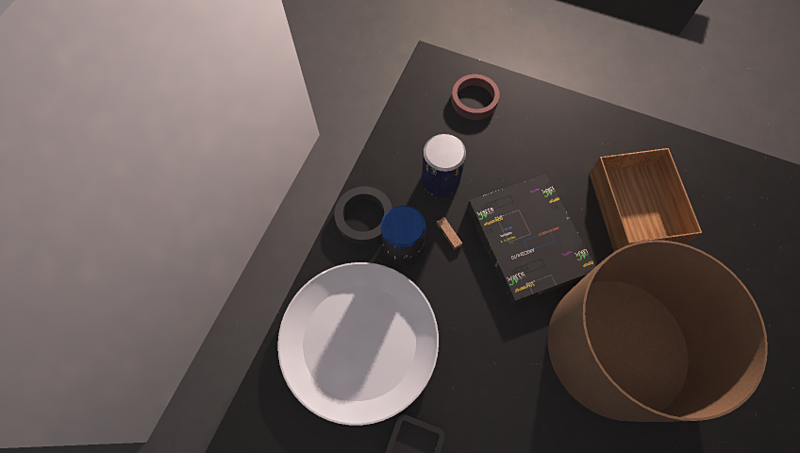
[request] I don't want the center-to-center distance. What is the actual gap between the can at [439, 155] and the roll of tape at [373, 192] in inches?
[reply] 2.9
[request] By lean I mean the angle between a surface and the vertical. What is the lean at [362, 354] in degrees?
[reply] 90
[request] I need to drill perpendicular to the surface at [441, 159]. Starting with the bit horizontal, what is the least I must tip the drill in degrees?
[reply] 90
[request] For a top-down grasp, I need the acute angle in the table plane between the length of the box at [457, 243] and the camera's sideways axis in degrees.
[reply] 59
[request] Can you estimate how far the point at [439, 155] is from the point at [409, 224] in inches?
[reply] 5.4
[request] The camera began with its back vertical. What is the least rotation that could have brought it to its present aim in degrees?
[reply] 68
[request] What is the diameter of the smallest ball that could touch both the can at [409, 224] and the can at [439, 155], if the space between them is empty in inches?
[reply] 3.2
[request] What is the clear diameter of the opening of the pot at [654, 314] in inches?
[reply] 9.3
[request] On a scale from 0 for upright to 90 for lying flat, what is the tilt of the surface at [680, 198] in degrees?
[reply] 0
